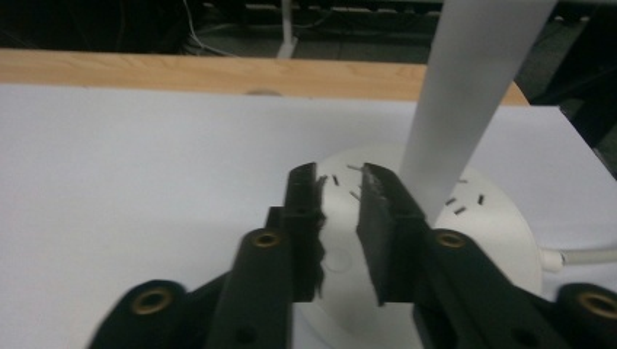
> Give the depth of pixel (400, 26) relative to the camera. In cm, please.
181.6 cm
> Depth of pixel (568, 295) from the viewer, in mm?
57 mm
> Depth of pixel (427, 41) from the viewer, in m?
1.705 m
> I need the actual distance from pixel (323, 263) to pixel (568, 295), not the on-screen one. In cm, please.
9.5 cm
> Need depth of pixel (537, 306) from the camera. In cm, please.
6.1 cm
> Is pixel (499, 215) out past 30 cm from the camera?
No
